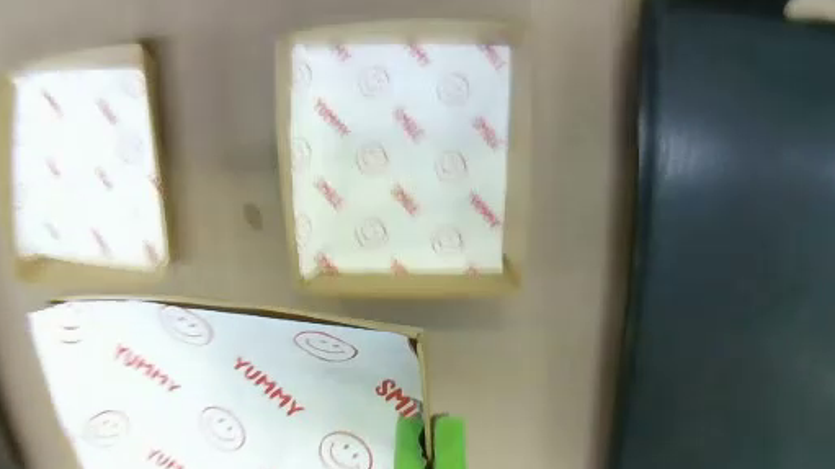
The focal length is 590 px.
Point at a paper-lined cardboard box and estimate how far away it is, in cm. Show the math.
Pixel: (404, 116)
Endpoints: (402, 22), (402, 294)
Apparent span = 294 - 22 = 272 px
Actual span ≈ 16.1 cm
Depth = focal length · actual span / apparent span = 590 · 16.1 / 272 = 34.9 cm
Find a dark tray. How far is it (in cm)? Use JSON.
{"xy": [781, 337], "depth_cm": 35.5}
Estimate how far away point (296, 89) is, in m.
0.324
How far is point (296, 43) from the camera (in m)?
0.315
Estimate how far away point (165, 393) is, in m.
0.162
